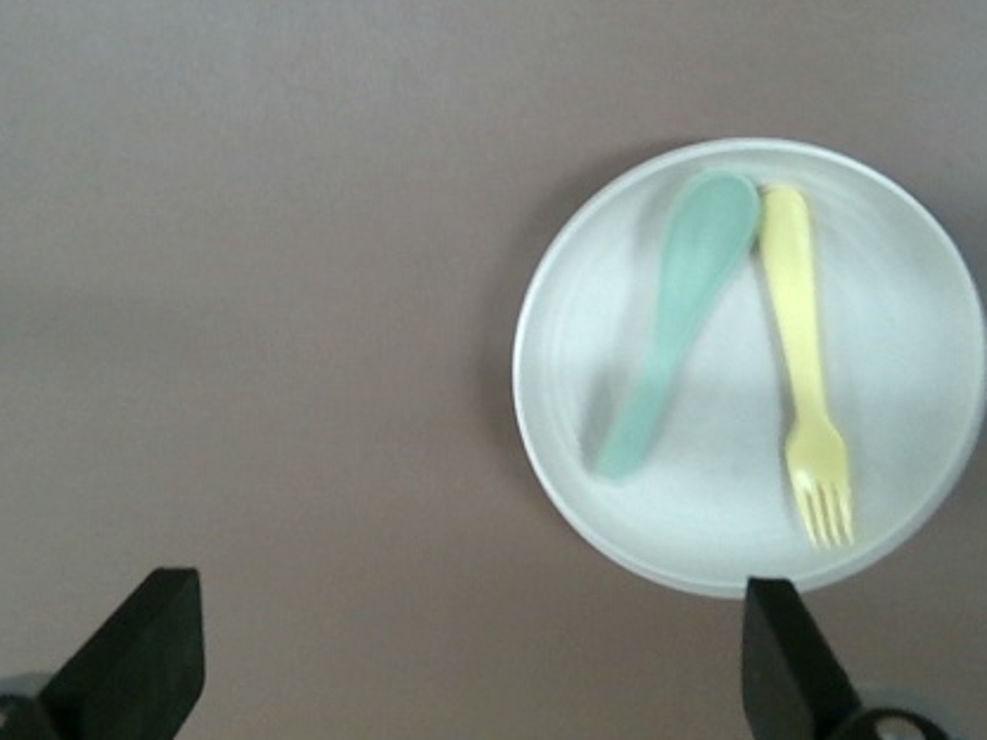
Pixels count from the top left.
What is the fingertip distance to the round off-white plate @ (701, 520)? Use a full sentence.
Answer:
Distance from the claw tips to the round off-white plate @ (701, 520) is estimated at 10.9 in.
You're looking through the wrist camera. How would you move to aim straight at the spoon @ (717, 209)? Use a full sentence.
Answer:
To point right at the spoon @ (717, 209), I need to shift 3.5 in right and 2.8 in up.
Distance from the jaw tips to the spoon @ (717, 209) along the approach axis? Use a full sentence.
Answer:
The spoon @ (717, 209) lies ahead of the gripper tips, along the gripper axis, by 9.0 in.
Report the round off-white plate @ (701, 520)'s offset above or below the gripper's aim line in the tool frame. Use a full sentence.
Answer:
The up/down offset of the round off-white plate @ (701, 520) from the tool axis, in the gripper's frame, is 2.8 in down.
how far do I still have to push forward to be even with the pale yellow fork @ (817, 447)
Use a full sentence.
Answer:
Depth-wise, along the approach, the pale yellow fork @ (817, 447) lies in front of the fingers by 9.7 in.
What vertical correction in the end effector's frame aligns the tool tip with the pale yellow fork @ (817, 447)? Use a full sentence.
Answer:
For the arm to point straight at the pale yellow fork @ (817, 447), its up/down shift in gripper coordinates is 1.3 in down.
